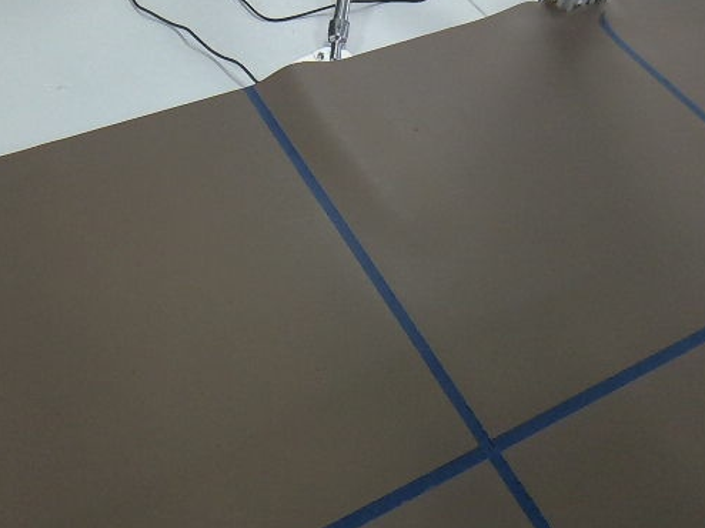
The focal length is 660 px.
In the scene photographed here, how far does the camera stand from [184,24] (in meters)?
0.854

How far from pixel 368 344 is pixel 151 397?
0.523 ft

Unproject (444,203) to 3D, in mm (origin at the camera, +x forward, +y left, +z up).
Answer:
(580, -79, 52)

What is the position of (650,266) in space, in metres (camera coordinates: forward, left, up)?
(0.563, -0.245, -0.002)

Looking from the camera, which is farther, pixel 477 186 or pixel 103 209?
pixel 477 186

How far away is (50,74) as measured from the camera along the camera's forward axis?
2.532ft

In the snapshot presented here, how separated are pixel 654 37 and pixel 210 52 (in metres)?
0.510

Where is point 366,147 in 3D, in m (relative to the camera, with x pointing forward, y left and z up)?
(0.608, -0.012, 0.105)

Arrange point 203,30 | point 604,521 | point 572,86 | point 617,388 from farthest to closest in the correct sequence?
point 203,30, point 572,86, point 617,388, point 604,521

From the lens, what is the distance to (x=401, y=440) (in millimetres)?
450

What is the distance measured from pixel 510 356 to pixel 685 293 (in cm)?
16.7

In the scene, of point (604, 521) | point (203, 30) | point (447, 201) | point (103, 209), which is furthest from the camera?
point (203, 30)

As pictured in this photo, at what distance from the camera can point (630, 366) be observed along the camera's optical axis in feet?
1.658

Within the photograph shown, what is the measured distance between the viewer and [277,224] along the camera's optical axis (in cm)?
54.6

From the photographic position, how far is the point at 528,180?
0.606 meters

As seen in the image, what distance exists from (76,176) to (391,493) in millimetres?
363

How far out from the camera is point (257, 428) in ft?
1.451

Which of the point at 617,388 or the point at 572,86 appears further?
the point at 572,86

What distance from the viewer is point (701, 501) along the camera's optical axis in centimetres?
44.9

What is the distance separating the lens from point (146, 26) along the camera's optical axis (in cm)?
84.4

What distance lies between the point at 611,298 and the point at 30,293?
0.449 meters

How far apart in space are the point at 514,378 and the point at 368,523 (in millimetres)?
152

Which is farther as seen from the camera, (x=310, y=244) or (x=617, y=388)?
(x=310, y=244)
